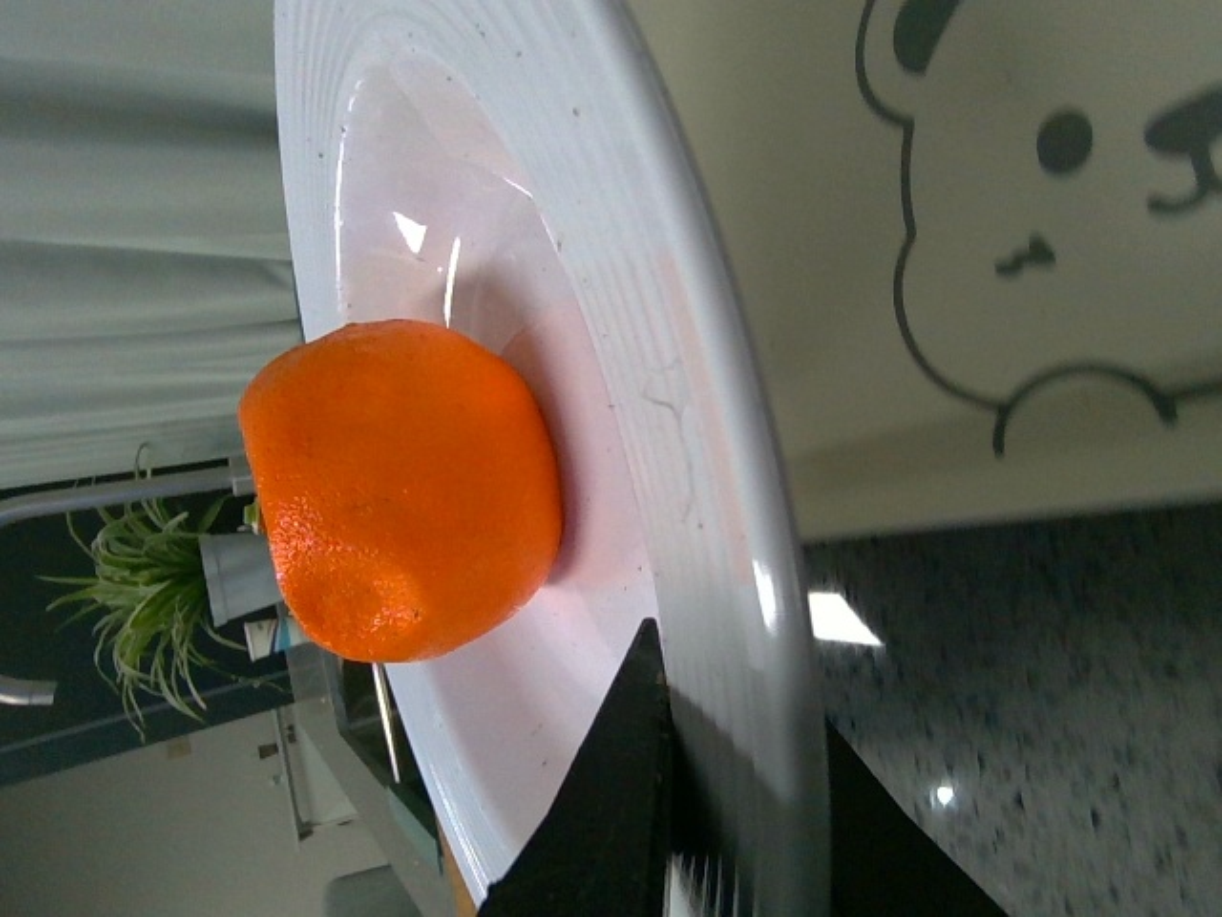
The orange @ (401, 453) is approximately 5.7 cm in width.
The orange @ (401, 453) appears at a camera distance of 13.8 cm.
